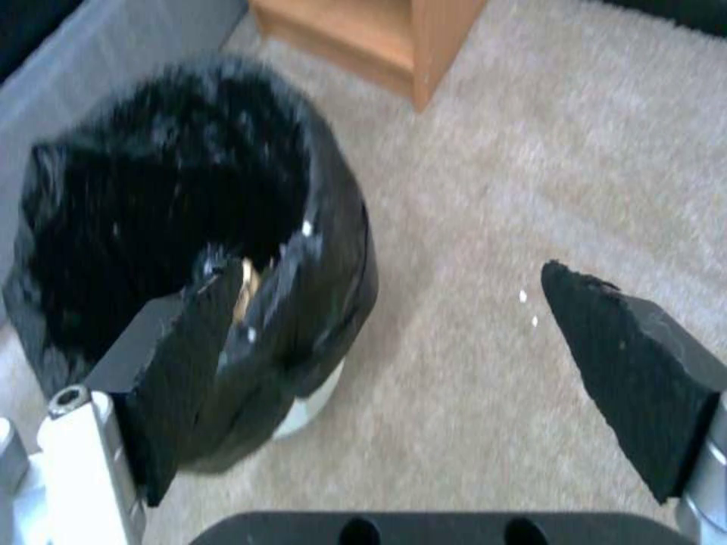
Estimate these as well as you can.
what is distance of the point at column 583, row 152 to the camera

22.5 inches.

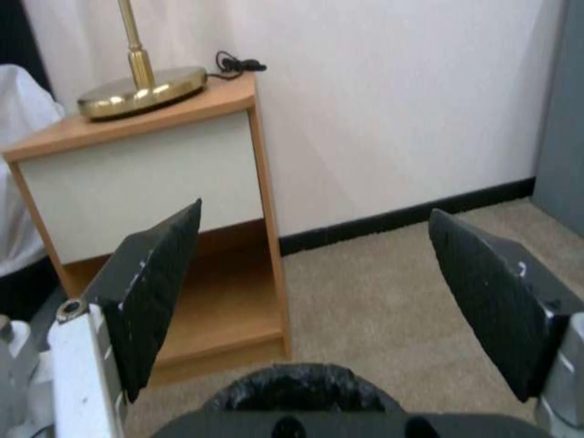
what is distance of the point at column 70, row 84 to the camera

28.1 inches.

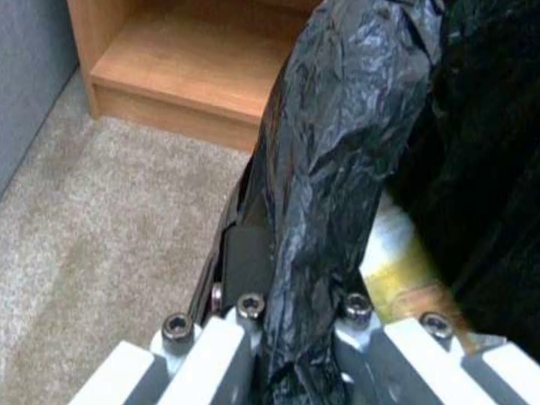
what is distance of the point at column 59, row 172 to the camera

21.8 inches.

